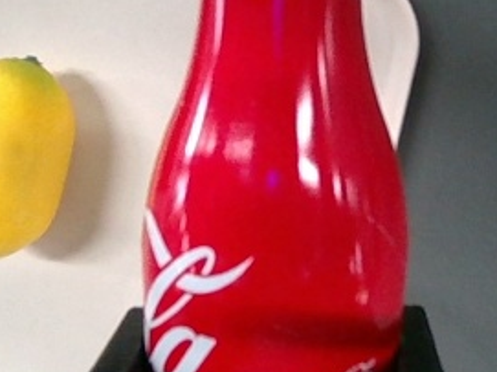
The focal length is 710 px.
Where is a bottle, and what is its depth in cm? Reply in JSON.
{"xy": [276, 226], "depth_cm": 11.4}
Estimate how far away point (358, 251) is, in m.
0.119
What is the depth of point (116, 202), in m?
0.321
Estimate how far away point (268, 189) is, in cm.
11.3
